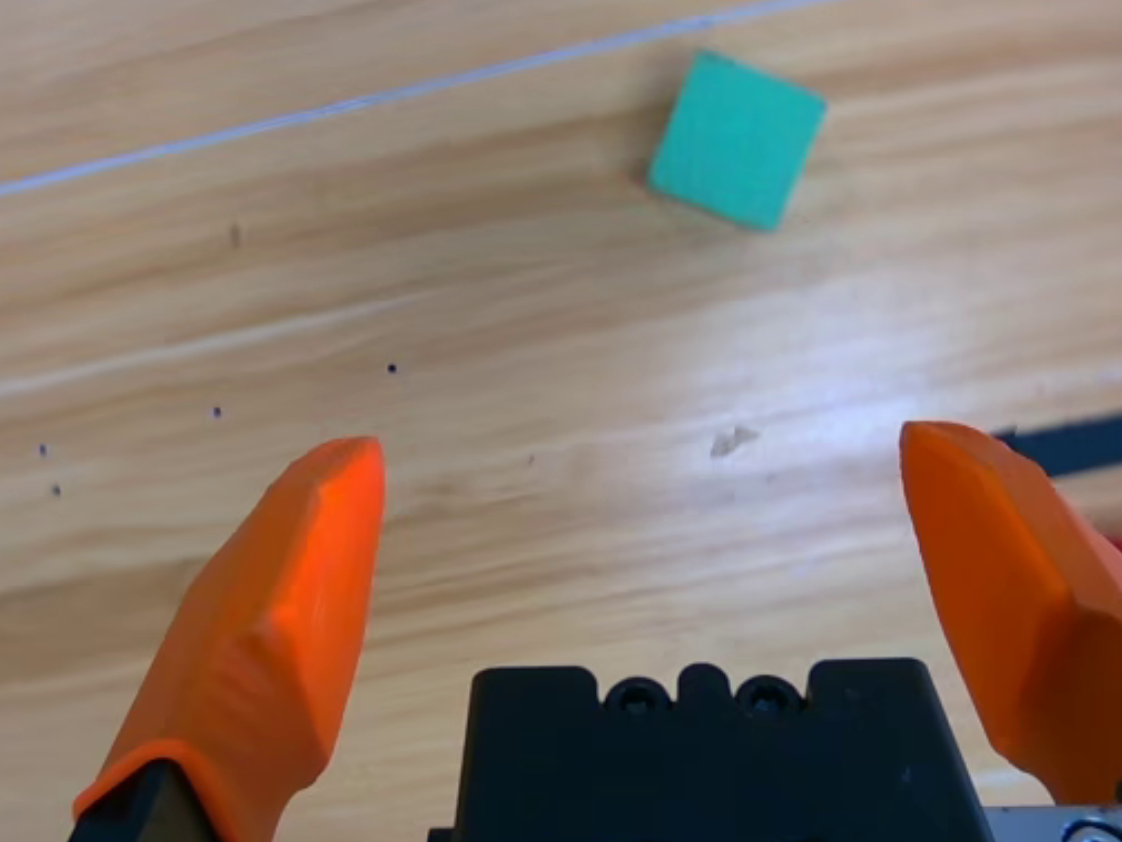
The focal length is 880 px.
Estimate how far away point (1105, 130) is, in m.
0.280
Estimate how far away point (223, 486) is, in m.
0.322
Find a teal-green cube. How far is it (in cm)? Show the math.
Position in the image: (733, 152)
Edges: (708, 211), (763, 75)
Span in pixels = sqrt((763 - 708)^2 + (211 - 75)^2) = 147 px
Actual span ≈ 4.0 cm
Depth = focal length * actual span / span in pixels = 880 * 4.0 / 147 = 23.9 cm
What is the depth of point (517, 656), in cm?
32.9
